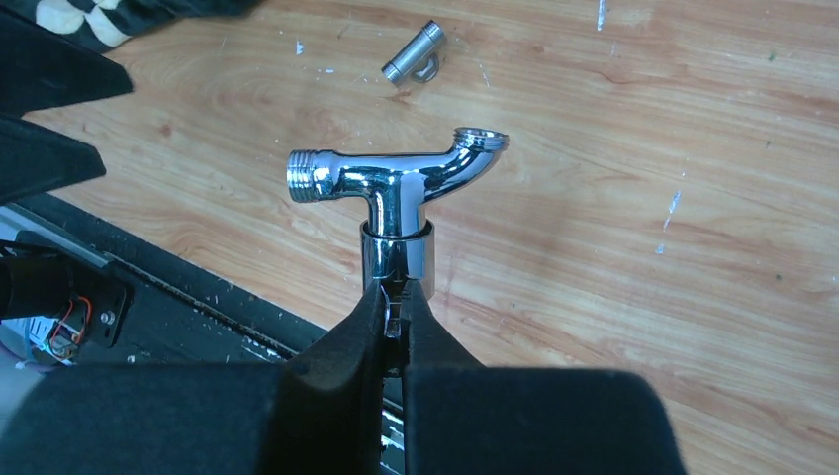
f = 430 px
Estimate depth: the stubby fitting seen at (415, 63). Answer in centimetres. Close to 31.5 centimetres.
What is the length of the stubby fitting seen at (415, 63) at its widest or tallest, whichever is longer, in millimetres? About 50 millimetres, I think.
